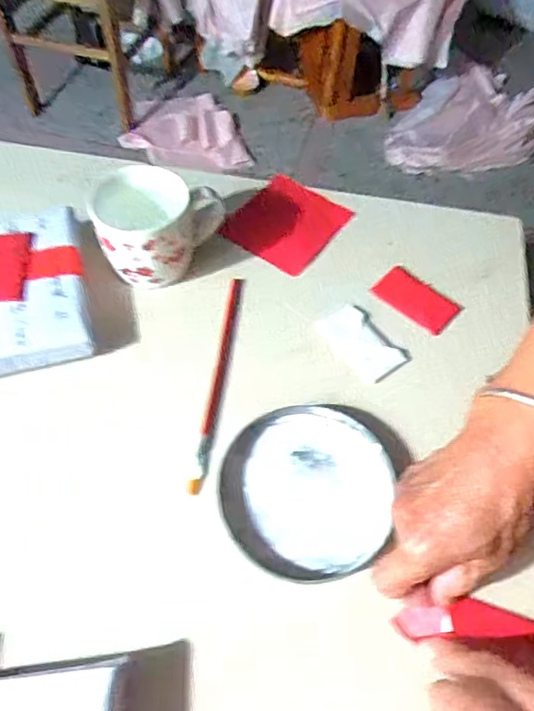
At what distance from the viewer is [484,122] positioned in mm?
1646

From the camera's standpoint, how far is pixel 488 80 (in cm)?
176.4

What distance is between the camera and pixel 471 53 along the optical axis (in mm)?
1722

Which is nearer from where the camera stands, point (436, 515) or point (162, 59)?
point (436, 515)

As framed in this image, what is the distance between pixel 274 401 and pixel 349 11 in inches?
58.96

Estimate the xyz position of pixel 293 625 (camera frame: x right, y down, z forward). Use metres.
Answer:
(0.018, 0.181, 0.361)

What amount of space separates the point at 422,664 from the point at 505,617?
0.227 feet

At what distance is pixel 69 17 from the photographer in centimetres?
147.6

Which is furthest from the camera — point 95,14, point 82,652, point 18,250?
point 95,14

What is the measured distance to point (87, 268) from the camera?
0.479 m

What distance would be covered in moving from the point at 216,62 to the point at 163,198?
142.4 cm

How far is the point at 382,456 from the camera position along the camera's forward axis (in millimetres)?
404

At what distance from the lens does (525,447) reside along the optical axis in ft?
1.003

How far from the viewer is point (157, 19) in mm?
1562

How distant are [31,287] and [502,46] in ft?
6.363

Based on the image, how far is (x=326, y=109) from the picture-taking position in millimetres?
1772

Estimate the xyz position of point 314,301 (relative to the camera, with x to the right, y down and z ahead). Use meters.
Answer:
(0.044, -0.049, 0.496)

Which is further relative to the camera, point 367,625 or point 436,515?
point 367,625

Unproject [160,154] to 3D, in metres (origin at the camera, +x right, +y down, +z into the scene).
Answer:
(-0.318, -0.599, 1.605)

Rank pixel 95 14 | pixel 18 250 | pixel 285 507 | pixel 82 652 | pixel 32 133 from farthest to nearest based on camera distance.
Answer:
pixel 32 133 > pixel 95 14 > pixel 18 250 > pixel 285 507 > pixel 82 652

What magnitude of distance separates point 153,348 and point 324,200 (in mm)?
243

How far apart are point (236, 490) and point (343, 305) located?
197mm

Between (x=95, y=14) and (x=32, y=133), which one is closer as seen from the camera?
(x=95, y=14)
